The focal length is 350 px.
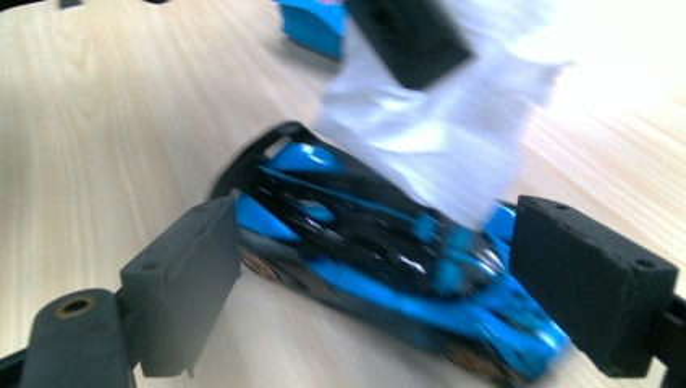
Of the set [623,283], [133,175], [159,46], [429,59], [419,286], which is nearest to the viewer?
[623,283]

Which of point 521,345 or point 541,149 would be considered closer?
point 521,345

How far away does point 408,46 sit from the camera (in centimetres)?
10.6

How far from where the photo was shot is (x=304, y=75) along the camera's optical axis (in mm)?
259

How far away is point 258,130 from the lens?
22.2 cm

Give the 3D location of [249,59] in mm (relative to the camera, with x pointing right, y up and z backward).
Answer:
(-73, 106, -277)

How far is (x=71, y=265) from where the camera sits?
165 mm

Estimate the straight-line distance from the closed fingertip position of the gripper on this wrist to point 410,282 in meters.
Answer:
0.033

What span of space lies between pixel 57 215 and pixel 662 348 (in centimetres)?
24.1

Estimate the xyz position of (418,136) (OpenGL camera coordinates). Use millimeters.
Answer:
(24, 18, -109)

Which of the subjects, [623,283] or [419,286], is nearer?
[623,283]

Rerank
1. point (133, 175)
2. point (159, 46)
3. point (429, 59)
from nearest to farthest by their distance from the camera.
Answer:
1. point (429, 59)
2. point (133, 175)
3. point (159, 46)

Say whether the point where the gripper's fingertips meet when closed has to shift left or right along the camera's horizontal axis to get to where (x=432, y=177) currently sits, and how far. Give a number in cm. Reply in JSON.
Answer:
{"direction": "right", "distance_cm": 1.9}

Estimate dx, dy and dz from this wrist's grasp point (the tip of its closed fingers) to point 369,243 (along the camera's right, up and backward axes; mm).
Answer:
(1, -12, -18)

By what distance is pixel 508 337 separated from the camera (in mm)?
117

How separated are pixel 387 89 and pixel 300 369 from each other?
4.23 inches

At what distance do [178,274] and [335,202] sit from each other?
0.083m

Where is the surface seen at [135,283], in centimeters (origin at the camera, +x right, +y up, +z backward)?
(-3.6, -1.6, -6.1)

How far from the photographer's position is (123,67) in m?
0.276

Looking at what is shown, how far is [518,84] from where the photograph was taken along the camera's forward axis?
0.307ft

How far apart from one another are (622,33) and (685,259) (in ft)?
0.700

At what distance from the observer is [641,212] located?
0.565ft

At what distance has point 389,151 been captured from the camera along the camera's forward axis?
0.368ft

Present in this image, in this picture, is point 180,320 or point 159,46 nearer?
point 180,320

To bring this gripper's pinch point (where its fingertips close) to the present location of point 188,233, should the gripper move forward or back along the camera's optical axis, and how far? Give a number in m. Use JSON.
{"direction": "back", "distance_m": 0.037}

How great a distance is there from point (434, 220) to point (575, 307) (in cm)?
6.1

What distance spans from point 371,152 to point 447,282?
2.16 inches
